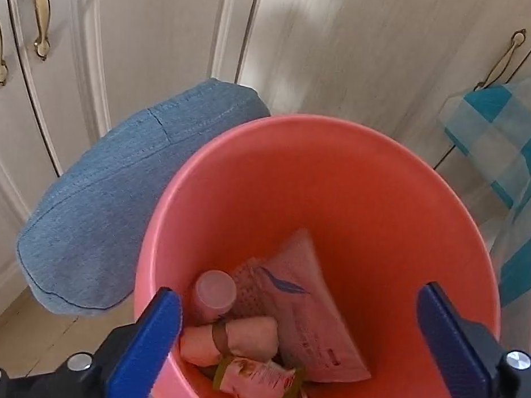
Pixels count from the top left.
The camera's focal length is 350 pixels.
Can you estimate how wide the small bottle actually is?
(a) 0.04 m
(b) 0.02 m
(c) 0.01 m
a
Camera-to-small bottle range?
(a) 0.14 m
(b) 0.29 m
b
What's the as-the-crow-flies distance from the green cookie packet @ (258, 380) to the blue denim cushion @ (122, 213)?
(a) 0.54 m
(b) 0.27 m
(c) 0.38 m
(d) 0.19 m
d
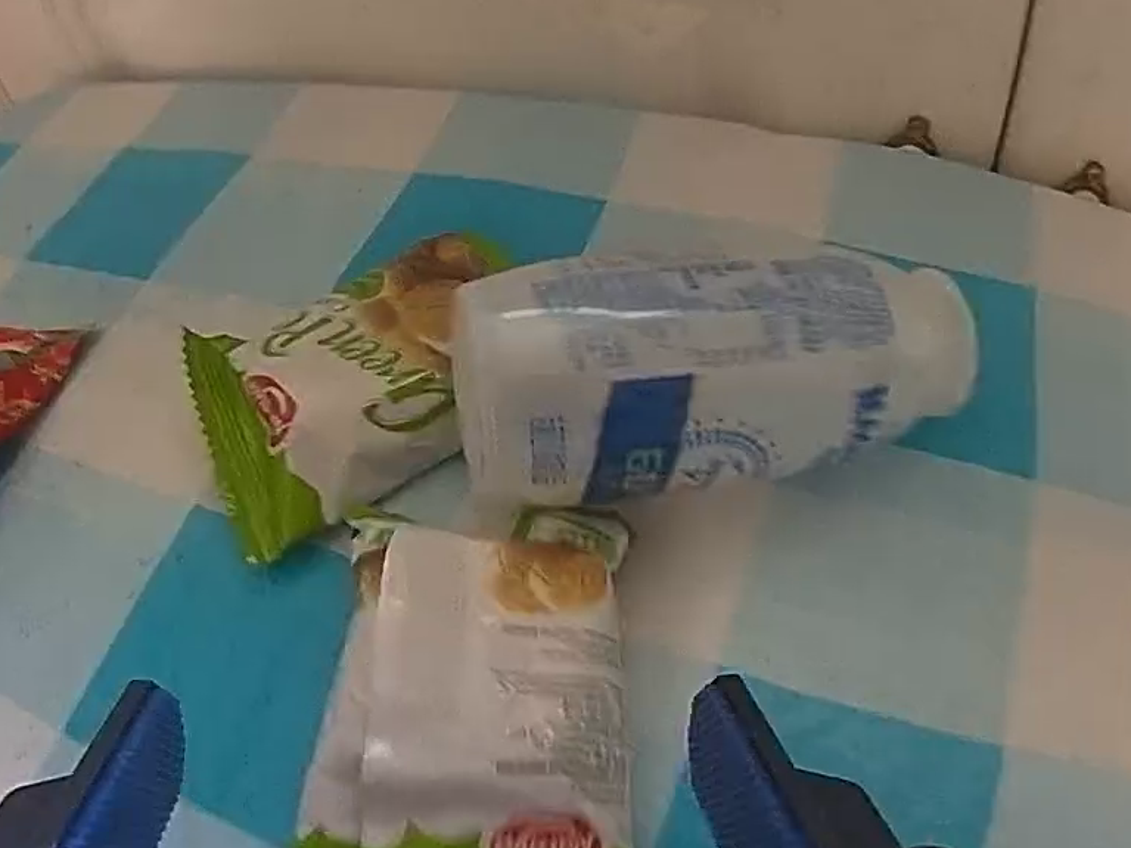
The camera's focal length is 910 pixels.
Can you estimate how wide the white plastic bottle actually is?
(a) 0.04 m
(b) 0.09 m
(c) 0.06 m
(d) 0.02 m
a
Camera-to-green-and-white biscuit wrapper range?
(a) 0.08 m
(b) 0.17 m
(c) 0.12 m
b
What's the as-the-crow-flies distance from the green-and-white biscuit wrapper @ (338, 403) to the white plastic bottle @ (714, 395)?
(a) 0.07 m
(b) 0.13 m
a
